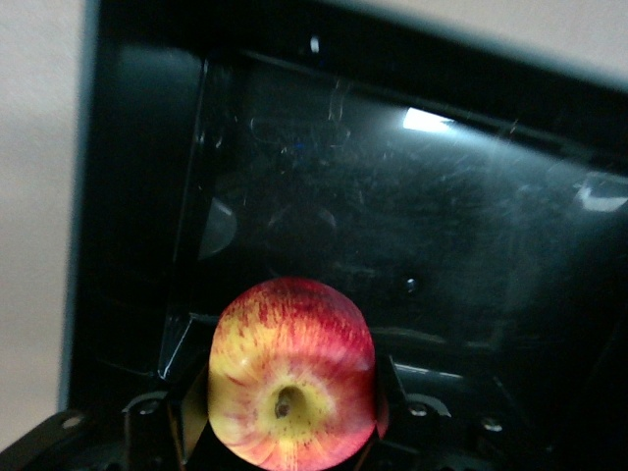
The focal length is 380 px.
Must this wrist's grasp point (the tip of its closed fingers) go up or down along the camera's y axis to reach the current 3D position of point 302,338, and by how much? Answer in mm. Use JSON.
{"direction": "up", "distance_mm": 27}

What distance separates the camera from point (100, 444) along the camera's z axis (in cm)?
10.3

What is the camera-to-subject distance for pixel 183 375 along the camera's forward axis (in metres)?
0.137

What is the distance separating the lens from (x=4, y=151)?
0.222 metres

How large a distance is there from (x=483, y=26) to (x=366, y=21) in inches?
4.88

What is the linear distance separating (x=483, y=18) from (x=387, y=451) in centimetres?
21.9

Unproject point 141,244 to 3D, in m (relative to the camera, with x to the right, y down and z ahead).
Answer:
(-0.086, 0.002, 0.186)

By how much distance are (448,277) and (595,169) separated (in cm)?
10.8

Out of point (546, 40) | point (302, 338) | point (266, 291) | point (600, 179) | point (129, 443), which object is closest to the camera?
point (129, 443)

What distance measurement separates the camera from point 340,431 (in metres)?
0.139

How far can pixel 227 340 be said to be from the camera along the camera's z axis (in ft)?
0.456

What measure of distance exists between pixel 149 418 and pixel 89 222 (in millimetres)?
73

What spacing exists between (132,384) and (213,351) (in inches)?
4.57

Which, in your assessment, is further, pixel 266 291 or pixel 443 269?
pixel 443 269

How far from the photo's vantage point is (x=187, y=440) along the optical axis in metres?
0.124

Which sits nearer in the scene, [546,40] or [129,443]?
[129,443]

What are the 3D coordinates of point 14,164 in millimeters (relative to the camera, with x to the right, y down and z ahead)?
(-180, -45, 224)

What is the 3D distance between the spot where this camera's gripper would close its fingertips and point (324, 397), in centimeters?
3.1

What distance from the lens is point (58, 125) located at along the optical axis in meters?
0.218

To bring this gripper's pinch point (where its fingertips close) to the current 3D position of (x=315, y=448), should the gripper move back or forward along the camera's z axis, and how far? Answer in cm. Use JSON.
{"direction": "back", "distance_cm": 2.5}

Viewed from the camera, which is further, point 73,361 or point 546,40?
point 546,40

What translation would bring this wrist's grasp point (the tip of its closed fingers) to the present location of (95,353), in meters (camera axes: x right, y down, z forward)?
(-0.087, -0.012, 0.002)

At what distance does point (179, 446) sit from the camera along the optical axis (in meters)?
0.093

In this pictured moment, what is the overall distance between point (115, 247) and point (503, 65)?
0.164m

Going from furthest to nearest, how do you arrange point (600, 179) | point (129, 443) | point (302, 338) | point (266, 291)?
point (600, 179), point (266, 291), point (302, 338), point (129, 443)

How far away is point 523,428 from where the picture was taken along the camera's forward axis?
0.348 ft

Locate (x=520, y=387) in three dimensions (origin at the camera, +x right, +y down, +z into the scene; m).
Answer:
(0.147, 0.106, 0.272)
